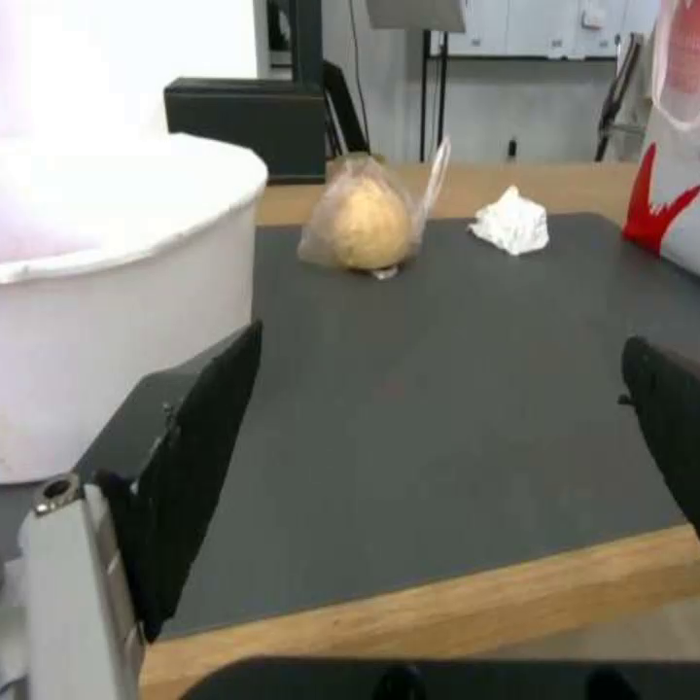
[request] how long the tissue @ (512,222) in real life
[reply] I'd put the tissue @ (512,222) at 2.7 inches.
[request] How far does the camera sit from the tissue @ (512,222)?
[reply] Looks like 19.2 inches.
